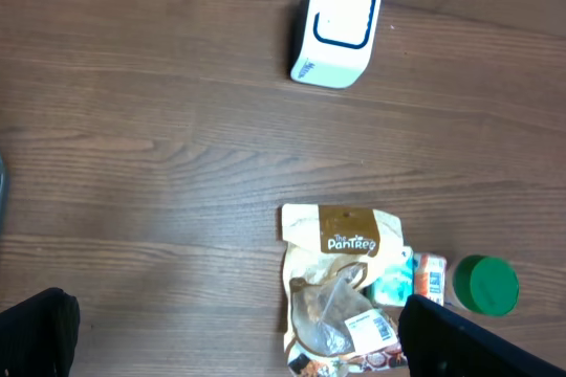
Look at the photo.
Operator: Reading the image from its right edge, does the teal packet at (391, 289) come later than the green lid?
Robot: yes
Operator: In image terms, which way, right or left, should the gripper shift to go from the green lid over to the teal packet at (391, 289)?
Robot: left
